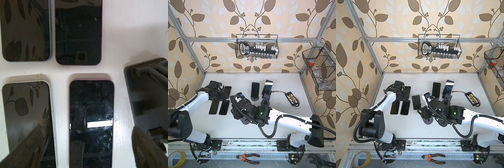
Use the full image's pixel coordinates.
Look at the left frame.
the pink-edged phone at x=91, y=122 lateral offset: right: 0.2 in
